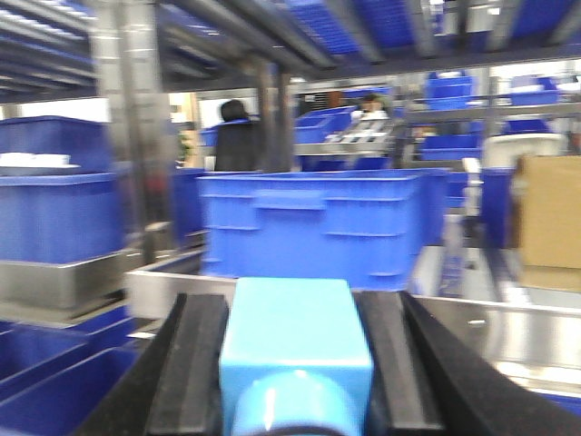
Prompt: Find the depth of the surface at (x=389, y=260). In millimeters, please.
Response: 615

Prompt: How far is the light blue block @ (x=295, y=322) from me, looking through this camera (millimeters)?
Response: 100

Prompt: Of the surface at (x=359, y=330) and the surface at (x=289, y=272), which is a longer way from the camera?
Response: surface at (x=289, y=272)

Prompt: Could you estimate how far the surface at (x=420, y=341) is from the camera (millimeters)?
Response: 95

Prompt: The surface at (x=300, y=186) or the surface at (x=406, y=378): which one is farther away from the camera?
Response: surface at (x=300, y=186)

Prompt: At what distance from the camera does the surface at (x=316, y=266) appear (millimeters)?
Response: 657

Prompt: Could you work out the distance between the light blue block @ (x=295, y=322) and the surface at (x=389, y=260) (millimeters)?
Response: 534

